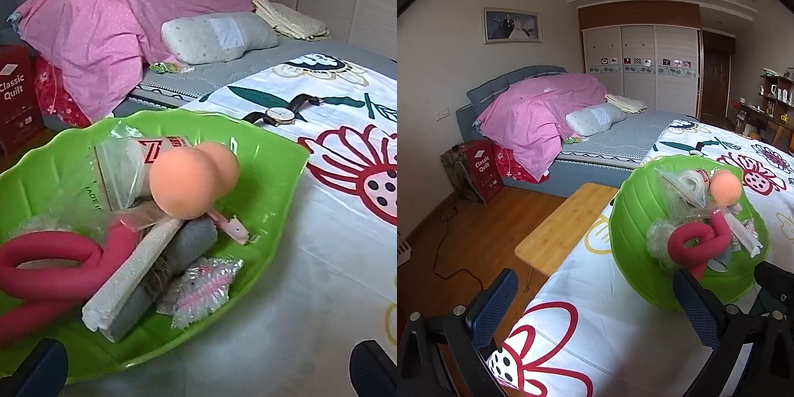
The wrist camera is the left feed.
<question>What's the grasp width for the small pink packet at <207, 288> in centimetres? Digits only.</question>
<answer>4.2</answer>
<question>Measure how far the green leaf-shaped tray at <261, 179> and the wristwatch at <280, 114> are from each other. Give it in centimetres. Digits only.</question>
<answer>14.5</answer>
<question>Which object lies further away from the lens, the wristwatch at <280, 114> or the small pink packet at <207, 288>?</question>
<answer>wristwatch</answer>
